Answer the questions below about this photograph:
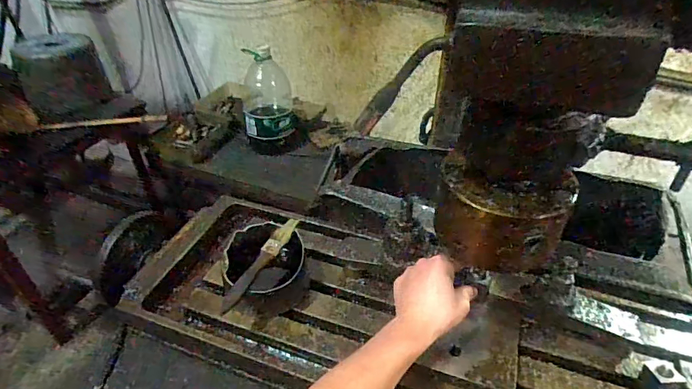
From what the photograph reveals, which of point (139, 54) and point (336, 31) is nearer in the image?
point (336, 31)

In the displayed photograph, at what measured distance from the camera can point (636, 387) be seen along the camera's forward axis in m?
0.448

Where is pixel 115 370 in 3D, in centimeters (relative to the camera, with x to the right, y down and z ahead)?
(-23.6, 18.0, 43.4)

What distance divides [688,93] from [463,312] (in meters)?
1.352

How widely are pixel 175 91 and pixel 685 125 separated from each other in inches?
84.81

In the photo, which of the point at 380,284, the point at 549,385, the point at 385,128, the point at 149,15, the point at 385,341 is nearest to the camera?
the point at 385,341

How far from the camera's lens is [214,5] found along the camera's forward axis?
192.8cm

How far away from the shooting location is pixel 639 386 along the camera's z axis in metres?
0.448

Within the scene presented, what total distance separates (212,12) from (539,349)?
1980 mm

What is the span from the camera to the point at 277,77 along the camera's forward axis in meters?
1.518

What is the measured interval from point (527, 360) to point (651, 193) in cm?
36.8

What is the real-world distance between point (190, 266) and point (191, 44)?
1917mm

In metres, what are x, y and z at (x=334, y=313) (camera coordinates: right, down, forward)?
(-0.014, 0.149, 0.529)

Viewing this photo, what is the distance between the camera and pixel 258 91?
59.26 inches

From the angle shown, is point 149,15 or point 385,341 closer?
point 385,341

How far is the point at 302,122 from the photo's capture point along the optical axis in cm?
162.7

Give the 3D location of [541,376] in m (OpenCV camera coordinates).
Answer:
(0.213, 0.198, 0.462)

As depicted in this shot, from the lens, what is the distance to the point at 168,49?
2.181 meters

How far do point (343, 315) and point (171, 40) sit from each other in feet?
6.917

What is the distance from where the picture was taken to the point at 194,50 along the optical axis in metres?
2.232

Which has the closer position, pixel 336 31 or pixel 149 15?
pixel 336 31

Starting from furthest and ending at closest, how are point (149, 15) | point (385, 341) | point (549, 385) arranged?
point (149, 15) → point (549, 385) → point (385, 341)

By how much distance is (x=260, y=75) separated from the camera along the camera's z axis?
4.859ft
